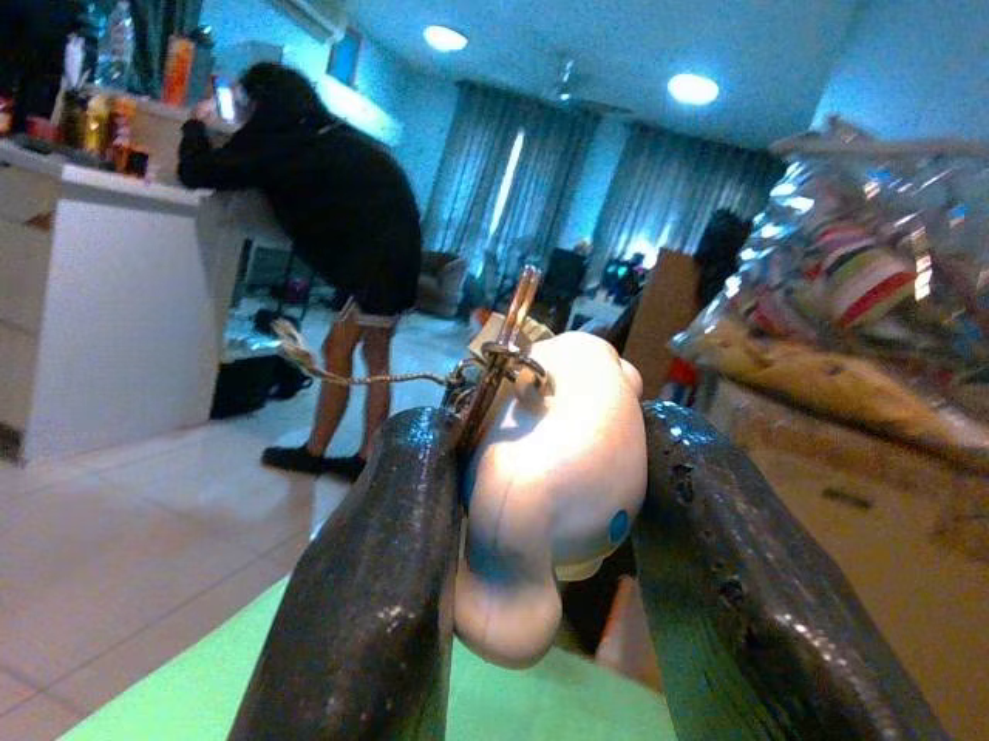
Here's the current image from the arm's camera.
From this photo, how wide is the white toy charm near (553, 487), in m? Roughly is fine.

0.02 metres

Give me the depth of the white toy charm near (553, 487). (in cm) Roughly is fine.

7 centimetres

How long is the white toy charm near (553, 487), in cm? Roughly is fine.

4 centimetres

